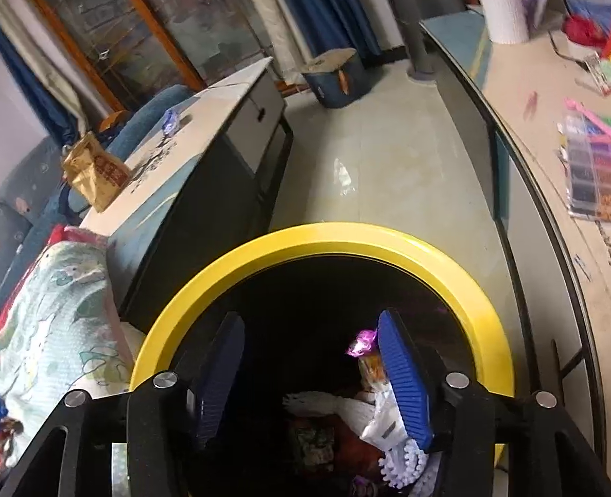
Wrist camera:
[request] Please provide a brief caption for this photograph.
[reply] Gripper above a yellow-rimmed bin in a living space
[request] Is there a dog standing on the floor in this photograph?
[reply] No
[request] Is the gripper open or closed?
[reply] Open
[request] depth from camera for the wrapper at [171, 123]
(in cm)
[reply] About 107.2 cm.
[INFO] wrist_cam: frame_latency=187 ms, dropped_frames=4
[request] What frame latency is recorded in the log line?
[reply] 187 ms
